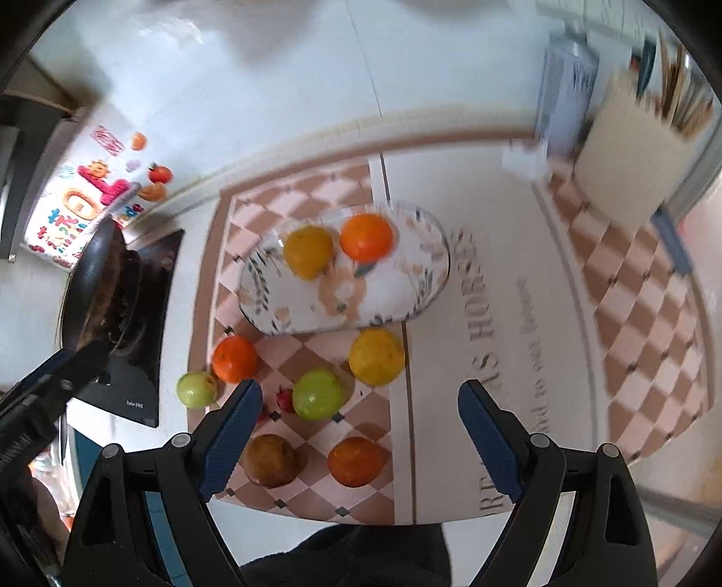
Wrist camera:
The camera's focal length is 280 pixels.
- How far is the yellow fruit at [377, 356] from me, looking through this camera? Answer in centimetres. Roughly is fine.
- 27 centimetres
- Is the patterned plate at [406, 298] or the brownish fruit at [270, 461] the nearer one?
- the brownish fruit
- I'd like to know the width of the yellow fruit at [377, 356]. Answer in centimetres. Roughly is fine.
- 6 centimetres
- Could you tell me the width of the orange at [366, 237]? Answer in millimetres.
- 64 millimetres
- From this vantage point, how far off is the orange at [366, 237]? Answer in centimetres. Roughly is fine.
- 30 centimetres
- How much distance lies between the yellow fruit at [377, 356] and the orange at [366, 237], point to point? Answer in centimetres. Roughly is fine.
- 13 centimetres
